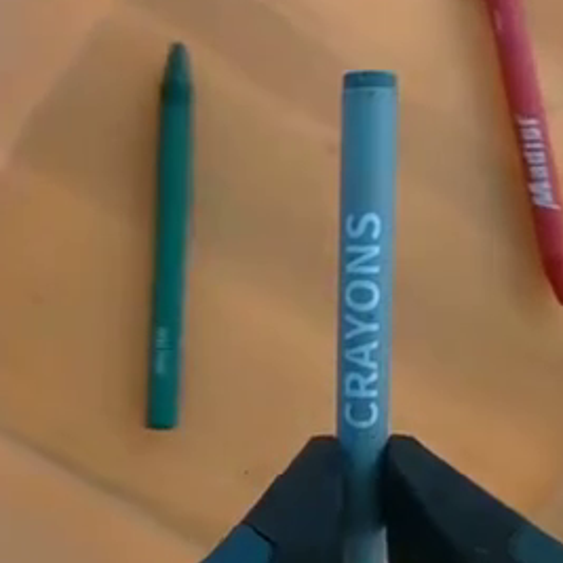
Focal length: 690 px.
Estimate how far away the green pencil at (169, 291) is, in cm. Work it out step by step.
Actual size ≈ 9.0 cm
Edge pixels: (163, 429), (180, 45)
Size in the image = sqrt((180 - 163)^2 + (429 - 45)^2) = 384 px
Distance = focal length * actual size / size in the image = 690 * 9.0 / 384 = 16.2 cm
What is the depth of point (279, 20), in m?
0.162
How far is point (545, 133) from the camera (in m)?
0.173
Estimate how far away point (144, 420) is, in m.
0.168
